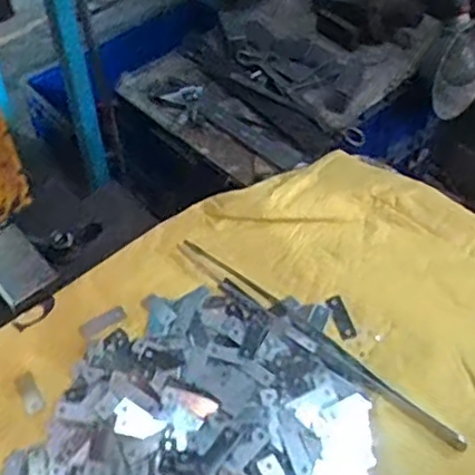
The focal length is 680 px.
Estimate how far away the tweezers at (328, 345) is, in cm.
49.5
